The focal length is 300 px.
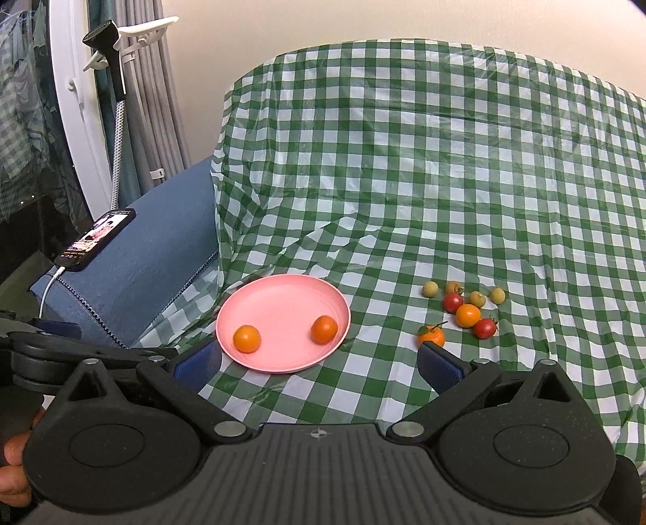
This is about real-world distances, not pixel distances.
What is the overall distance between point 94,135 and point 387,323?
46.23 inches

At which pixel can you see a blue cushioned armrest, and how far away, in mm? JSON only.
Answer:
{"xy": [154, 259], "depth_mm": 416}

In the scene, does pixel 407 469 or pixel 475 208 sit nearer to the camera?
pixel 407 469

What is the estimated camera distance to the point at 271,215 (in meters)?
0.672

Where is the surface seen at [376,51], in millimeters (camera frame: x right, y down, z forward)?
(133, -535, 588)

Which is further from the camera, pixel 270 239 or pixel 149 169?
pixel 149 169

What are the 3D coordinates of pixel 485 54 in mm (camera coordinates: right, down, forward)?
(401, -527, 512)

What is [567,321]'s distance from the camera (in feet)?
1.262

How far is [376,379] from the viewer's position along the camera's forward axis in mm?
365

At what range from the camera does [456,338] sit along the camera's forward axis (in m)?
0.404

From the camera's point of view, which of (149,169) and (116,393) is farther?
(149,169)

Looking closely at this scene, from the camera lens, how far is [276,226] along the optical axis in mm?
657

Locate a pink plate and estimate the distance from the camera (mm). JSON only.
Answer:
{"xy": [283, 299], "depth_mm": 489}

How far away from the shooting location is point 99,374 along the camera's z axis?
0.068 m

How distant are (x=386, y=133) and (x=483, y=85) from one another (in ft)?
0.933

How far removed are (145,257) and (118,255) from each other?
0.045 m

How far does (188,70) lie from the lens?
85.9 centimetres

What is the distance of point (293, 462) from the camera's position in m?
0.047

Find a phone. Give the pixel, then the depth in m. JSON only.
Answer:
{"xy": [95, 238], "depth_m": 0.368}

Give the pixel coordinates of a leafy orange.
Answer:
(432, 335)

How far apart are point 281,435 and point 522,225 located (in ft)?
2.206
